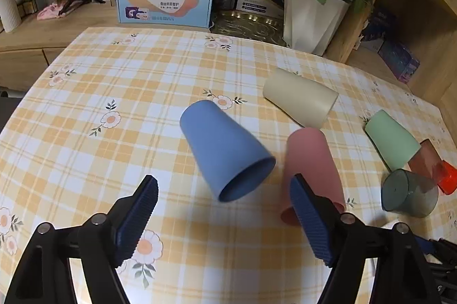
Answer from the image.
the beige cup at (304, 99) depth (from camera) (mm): 272
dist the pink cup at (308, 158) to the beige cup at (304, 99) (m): 0.098
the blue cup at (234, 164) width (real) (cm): 6.0
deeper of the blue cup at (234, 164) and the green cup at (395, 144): green cup
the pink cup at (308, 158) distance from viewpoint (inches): 8.1
